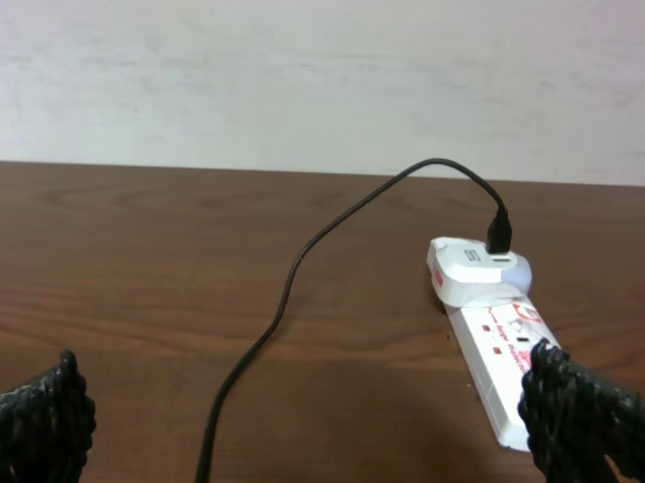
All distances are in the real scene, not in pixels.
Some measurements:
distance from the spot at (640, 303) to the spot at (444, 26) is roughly 361 mm
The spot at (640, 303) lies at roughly 400 mm from the camera.
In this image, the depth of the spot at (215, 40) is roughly 528 mm.
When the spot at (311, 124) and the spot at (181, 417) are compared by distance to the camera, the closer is the spot at (181, 417).
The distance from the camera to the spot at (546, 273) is 435 mm.
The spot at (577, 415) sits 80 mm from the camera.
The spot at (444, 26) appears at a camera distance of 528 mm.
